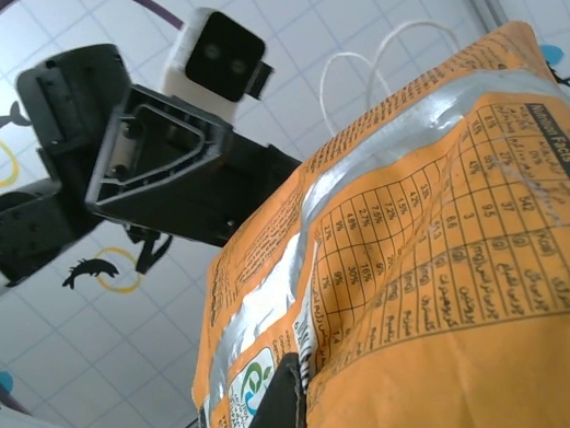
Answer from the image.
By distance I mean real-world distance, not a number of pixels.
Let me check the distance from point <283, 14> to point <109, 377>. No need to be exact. 654 mm
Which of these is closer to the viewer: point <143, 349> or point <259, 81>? point <259, 81>
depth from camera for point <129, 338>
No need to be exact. 707 mm
